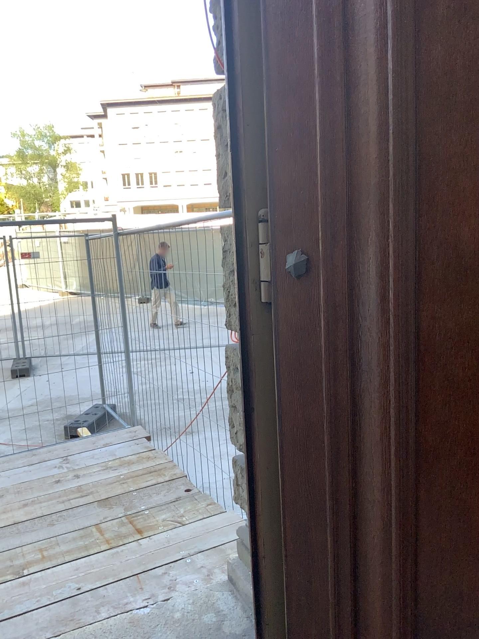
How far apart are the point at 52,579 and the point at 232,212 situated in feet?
6.84

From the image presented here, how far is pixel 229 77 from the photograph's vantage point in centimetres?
133

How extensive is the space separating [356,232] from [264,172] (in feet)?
0.94

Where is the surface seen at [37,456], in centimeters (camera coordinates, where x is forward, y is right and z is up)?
(397, -150, -108)

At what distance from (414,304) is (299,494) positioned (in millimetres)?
577

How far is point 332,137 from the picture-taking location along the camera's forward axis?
1127mm

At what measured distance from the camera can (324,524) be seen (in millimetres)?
1283

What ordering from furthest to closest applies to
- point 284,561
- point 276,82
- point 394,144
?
1. point 284,561
2. point 276,82
3. point 394,144

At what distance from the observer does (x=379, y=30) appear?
3.36 feet

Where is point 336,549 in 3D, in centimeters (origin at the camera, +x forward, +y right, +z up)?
(127, 24, -57)

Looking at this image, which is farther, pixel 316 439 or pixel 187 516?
pixel 187 516

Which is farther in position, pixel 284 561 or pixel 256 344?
pixel 284 561

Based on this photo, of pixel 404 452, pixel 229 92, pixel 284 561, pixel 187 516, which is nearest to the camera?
pixel 404 452

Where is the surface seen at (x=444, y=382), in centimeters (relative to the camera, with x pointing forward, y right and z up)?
(106, 41, -14)

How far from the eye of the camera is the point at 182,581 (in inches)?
95.7

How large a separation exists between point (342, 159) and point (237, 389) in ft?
2.16

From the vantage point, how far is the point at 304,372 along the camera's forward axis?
1.26 meters

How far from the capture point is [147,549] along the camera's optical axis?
8.84 ft

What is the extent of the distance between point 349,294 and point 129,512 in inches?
96.0

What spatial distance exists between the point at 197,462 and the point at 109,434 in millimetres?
759

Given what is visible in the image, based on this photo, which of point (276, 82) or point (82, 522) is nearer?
point (276, 82)

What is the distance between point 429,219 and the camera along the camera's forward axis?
1027 mm

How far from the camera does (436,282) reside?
1.04 meters
